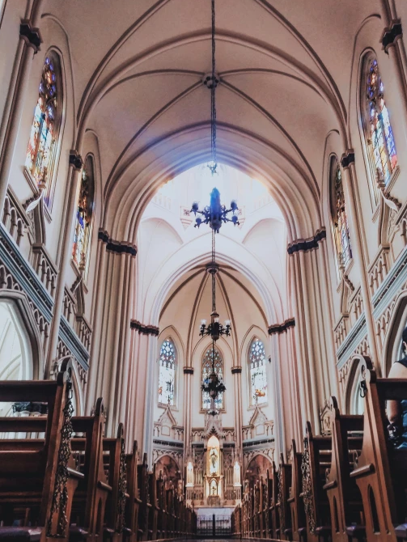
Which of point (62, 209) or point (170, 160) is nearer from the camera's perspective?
point (62, 209)

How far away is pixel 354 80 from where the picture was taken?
11.4 meters

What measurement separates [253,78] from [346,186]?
429 centimetres

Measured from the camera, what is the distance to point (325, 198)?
1417 centimetres

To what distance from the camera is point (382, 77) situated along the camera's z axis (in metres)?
9.86

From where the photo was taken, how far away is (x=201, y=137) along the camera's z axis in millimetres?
15787

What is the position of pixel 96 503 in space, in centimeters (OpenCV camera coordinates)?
(-95, 208, 460)

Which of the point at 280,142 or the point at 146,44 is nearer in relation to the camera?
the point at 146,44

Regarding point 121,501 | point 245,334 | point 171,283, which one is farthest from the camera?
point 245,334

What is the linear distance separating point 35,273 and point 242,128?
8683mm

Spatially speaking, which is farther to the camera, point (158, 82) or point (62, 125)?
point (158, 82)

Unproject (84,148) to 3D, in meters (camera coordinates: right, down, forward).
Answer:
(-3.02, -3.12, 13.16)

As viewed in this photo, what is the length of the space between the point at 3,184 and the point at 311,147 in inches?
367

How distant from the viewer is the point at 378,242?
10.0 m

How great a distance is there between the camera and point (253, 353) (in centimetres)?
2765

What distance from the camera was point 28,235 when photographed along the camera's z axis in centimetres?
910

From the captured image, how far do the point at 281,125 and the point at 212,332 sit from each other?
20.8ft

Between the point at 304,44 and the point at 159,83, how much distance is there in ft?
13.1

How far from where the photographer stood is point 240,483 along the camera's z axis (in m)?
23.8

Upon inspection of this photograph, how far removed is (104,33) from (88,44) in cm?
44

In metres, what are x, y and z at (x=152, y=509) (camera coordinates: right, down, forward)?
(-0.88, 4.13, 8.91)

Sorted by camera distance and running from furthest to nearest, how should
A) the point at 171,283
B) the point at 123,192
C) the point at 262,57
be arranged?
1. the point at 171,283
2. the point at 123,192
3. the point at 262,57

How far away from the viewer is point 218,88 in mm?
14262
